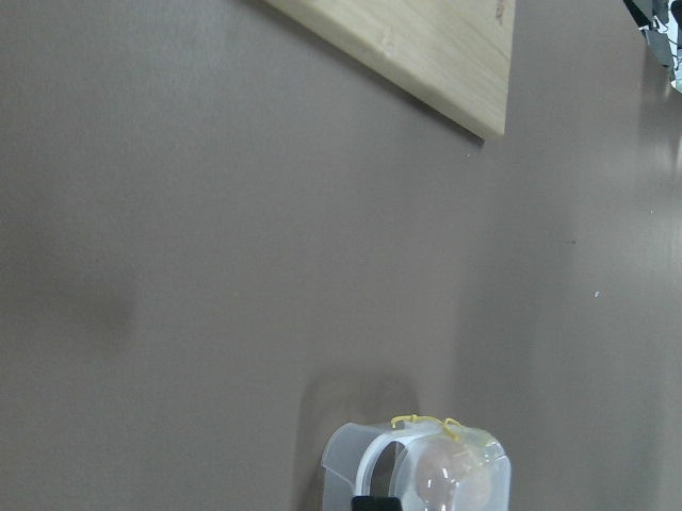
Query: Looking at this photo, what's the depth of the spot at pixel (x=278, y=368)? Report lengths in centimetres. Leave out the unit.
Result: 26
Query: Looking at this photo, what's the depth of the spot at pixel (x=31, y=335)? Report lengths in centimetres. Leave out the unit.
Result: 18
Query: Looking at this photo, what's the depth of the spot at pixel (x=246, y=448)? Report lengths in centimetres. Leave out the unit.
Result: 25
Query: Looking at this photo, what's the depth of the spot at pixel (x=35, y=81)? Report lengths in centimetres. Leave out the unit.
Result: 18
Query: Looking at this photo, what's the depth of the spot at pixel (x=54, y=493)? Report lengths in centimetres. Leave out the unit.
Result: 19
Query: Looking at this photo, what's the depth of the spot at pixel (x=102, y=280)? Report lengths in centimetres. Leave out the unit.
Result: 20
